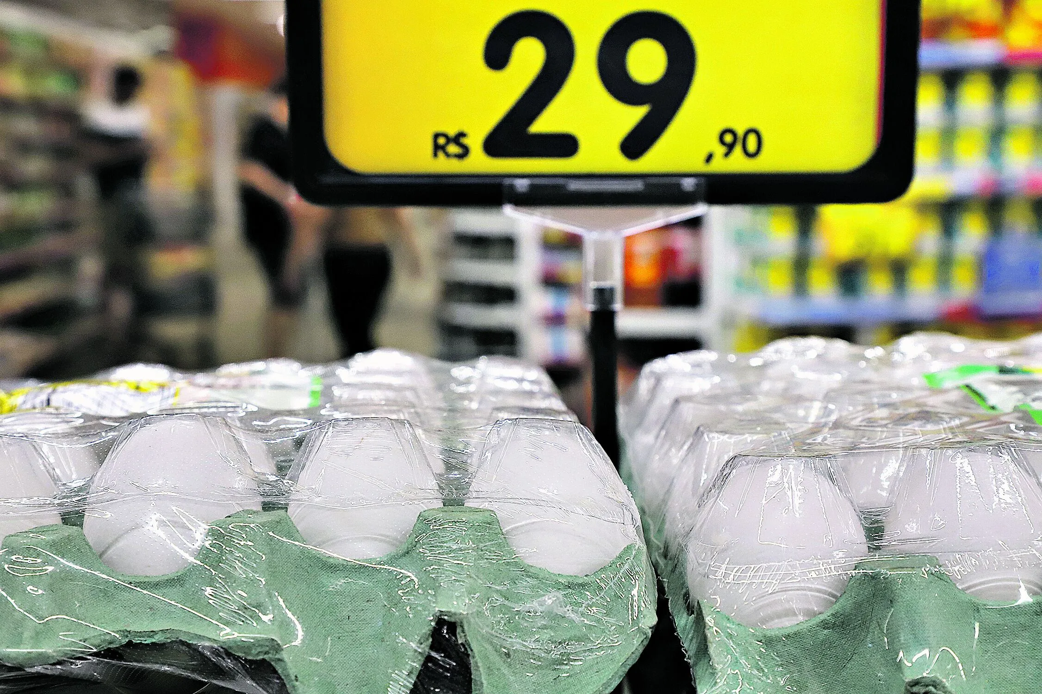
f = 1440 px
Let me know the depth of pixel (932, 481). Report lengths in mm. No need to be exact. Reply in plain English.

371 mm or so.

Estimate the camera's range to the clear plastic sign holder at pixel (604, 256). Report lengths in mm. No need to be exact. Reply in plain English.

Maybe 420 mm.

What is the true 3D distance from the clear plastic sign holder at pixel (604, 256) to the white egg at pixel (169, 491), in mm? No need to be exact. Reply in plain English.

roughly 140 mm

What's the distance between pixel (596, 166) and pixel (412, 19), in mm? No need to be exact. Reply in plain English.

It's about 67 mm.

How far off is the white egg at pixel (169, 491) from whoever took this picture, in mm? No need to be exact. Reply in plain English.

It's about 371 mm away.

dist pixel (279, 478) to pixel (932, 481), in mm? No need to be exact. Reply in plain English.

Around 170 mm.

